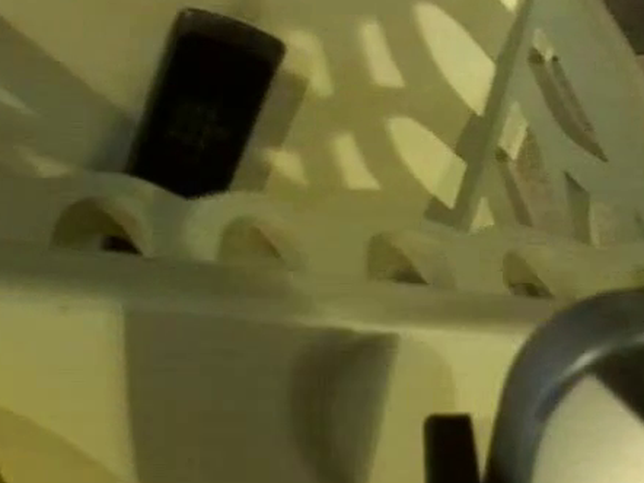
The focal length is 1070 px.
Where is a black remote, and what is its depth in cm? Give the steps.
Location: (225, 56)
Opposite edges: (154, 86), (254, 126)
Span in the image = √((254 − 154)² + (126 − 86)²) = 108 px
Actual span ≈ 5.2 cm
Distance from the camera = focal length × actual span / span in the image = 1070 × 5.2 / 108 = 51.5 cm
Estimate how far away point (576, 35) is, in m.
0.484
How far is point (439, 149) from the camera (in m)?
0.595
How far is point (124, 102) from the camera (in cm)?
55.0
